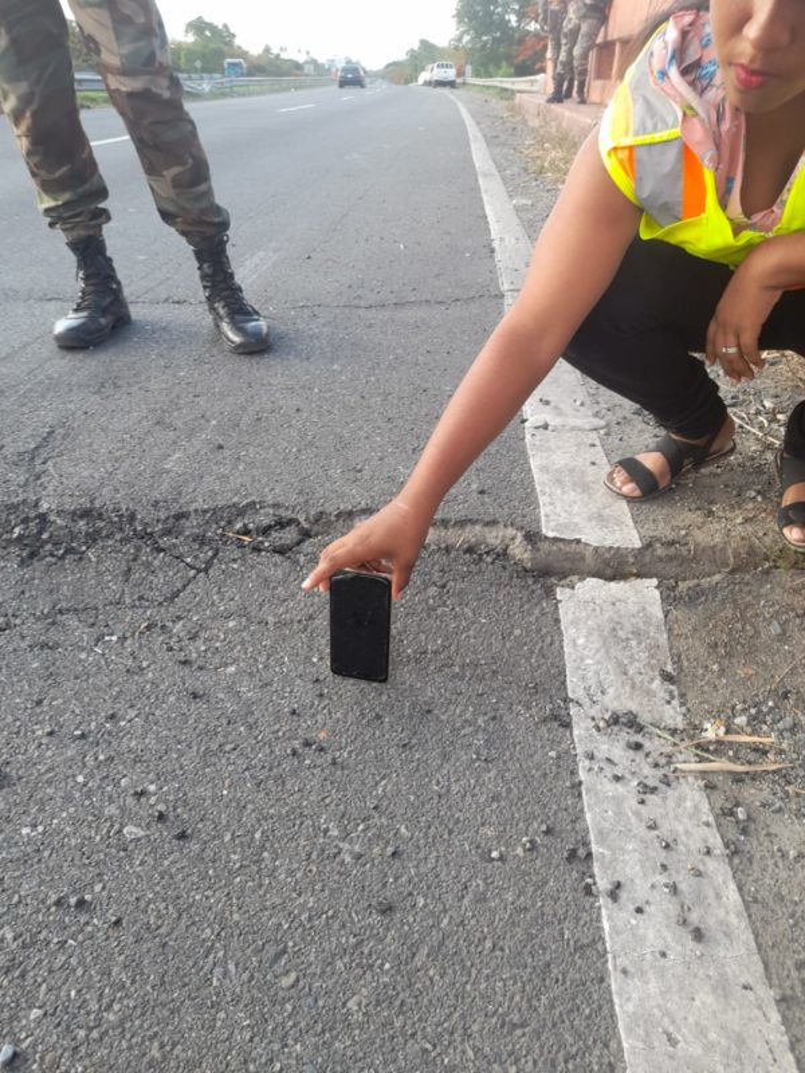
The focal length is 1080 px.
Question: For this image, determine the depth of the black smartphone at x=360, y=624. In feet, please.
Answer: 4 ft

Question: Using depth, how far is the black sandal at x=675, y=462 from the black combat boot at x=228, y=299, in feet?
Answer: 4 ft

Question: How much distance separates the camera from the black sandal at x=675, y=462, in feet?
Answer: 6 ft

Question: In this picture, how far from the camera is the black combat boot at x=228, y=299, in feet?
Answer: 8 ft

